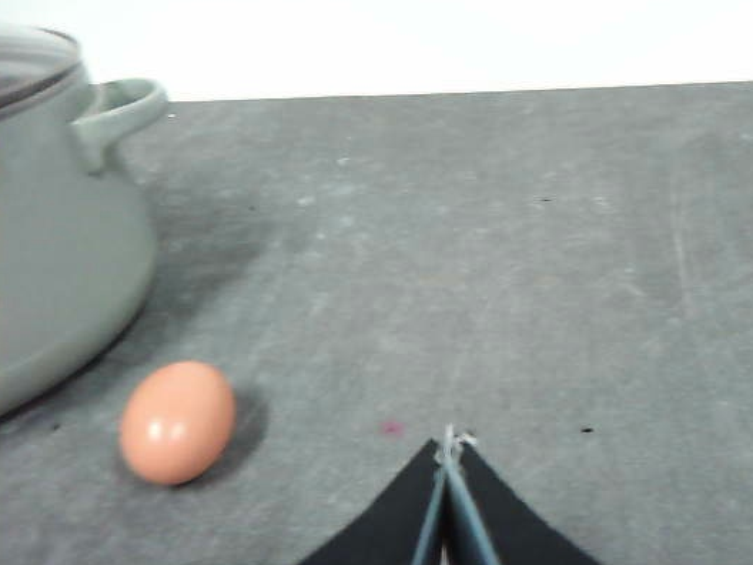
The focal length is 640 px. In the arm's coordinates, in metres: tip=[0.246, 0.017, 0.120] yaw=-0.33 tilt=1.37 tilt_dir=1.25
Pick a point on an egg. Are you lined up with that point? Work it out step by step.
Egg: at (180, 410)
Going straight down, the gripper lands: below the image
Offset right in the image ≈ -0.111 m
Offset up in the image ≈ 0.102 m
Image right, in the arm's axes = (cos(yaw), sin(yaw)) = (cos(-0.33), sin(-0.33)) = (0.946, -0.324)
Image up, in the arm's axes = (-sin(yaw), cos(yaw)) = (0.324, 0.946)
Move = offset right × image right + offset up × image up = -0.111 × (0.946, -0.324) + 0.102 × (0.324, 0.946) = (-0.072, 0.132) m
Target = tip + move = (0.246, 0.017) + (-0.072, 0.132) = (0.174, 0.149) m
Length of the move = √((-0.072)² + 0.132²) = 0.150 m
Lined up (within 0.02 m)? 0.150 ≥ 0.02, so no
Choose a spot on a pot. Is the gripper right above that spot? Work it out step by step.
Pot: at (73, 246)
Going straight down, the gripper lands: below the image
Offset right in the image ≈ -0.174 m
Offset up in the image ≈ 0.170 m
Image right, in the arm's axes = (cos(yaw), sin(yaw)) = (cos(-0.33), sin(-0.33)) = (0.946, -0.324)
Image up, in the arm's axes = (-sin(yaw), cos(yaw)) = (0.324, 0.946)
Move = offset right × image right + offset up × image up = -0.174 × (0.946, -0.324) + 0.170 × (0.324, 0.946) = (-0.110, 0.217) m
Target = tip + move = (0.246, 0.017) + (-0.110, 0.217) = (0.136, 0.234) m
Length of the move = √((-0.110)² + 0.217²) = 0.243 m
Lined up (within 0.02 m)? 0.243 ≥ 0.02, so no
